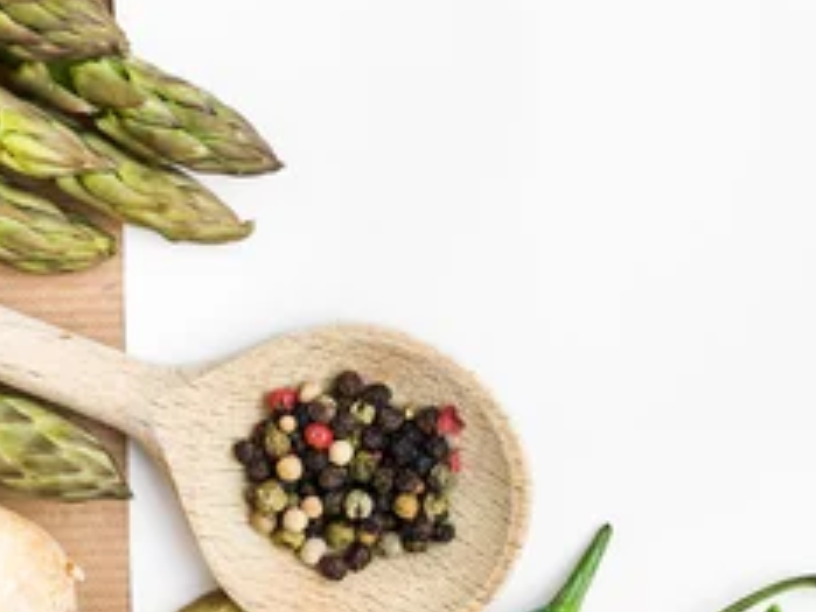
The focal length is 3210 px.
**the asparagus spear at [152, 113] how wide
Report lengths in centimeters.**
1.5 cm or so.

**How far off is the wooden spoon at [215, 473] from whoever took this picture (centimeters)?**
It's roughly 55.4 cm from the lens.

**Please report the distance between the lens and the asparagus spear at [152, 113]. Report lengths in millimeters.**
Somewhere near 544 mm.

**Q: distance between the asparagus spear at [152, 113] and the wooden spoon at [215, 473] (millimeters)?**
Estimated: 64 mm.

